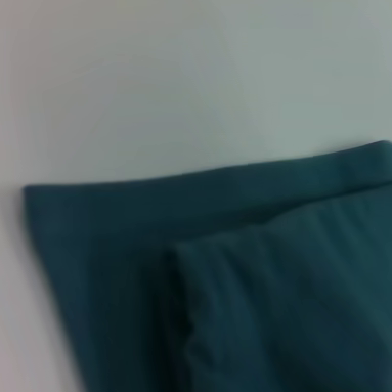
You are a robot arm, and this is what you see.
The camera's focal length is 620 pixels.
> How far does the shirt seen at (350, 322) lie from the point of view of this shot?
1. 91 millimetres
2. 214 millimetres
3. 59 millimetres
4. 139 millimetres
2
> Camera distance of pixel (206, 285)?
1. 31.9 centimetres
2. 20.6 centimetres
2
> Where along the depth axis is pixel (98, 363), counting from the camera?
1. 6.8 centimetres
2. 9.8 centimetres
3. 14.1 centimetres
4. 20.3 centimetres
4
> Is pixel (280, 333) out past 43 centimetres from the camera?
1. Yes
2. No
2
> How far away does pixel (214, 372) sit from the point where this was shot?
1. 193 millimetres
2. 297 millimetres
1
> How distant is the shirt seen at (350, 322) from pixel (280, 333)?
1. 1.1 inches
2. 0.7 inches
1
